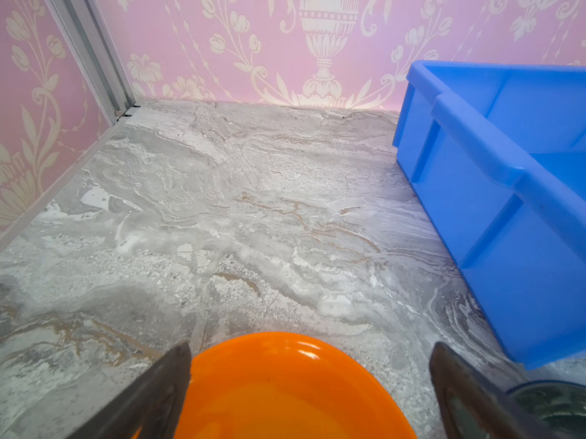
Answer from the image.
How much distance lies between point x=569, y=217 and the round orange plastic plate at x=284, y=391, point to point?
Looks like 15.6 centimeters.
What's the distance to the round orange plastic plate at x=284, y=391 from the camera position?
Maybe 13.3 centimeters.
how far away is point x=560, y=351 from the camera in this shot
Approximately 11.4 centimeters.
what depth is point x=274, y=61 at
It's about 37.7 centimeters away.
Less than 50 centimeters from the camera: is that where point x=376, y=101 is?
yes
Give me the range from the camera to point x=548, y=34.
Somewhere near 33.4 centimeters.
